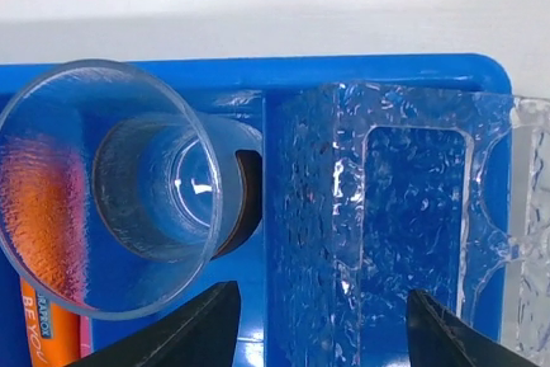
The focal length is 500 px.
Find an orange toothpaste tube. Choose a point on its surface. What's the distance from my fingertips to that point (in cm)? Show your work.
Where the fingertips would meet: pixel (320, 298), depth: about 14.9 cm
Orange toothpaste tube: pixel (53, 326), depth: about 26.5 cm
Ahead = object depth - fingertip depth = 26.5 - 14.9 = 11.6 cm
Right of the fingertips: about -14.7 cm
Down from the fingertips: about 2.9 cm
Total distance = sqrt(ahead^2 + right^2 + down^2) = sqrt(11.6^2 + (-14.7)^2 + 2.9^2) = 18.9 cm
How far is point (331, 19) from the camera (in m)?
0.25
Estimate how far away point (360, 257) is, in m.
0.15
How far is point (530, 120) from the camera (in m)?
0.16
